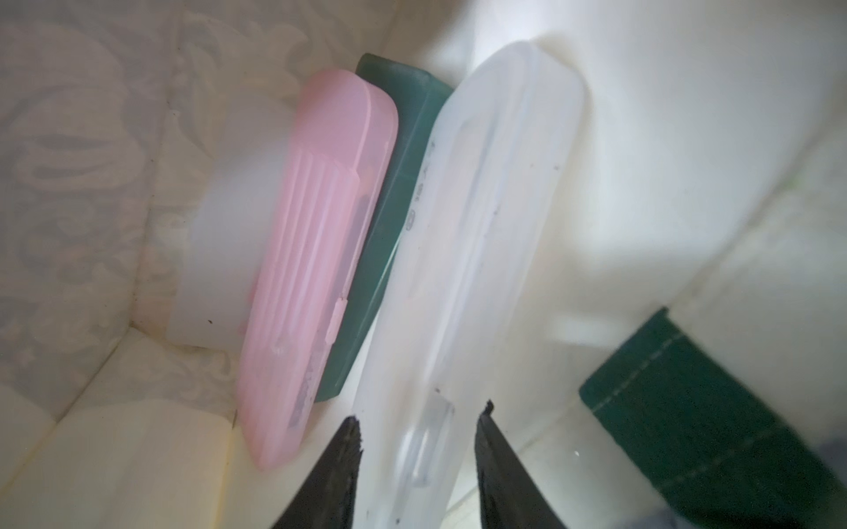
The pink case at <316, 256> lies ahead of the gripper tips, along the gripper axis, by 85mm.
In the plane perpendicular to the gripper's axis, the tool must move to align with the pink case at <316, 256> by 57mm left and 17mm up.
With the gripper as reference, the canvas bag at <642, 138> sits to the right.
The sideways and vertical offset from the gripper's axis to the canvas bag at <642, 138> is 72mm right and 79mm up.
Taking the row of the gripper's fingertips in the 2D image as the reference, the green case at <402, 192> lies above it.
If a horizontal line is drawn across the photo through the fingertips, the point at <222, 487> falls below it.
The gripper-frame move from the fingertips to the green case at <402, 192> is 9mm left, 48mm up and 95mm forward.
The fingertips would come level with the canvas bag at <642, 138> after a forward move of 40mm.
